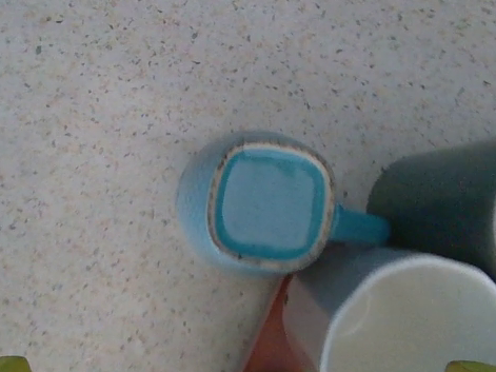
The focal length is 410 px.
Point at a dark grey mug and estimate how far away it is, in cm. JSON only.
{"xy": [482, 221], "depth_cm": 16.1}
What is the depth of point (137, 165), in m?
0.256
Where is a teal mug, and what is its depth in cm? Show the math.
Location: (271, 202)
Edges: (253, 132), (299, 269)
Size in the image = √((299 - 253)² + (269 - 132)²) = 145 px
Real size ≈ 5.6 cm
Distance = focal length × real size / size in the image = 410 × 5.6 / 145 = 15.8 cm
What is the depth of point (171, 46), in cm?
25.4
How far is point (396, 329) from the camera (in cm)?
18.1
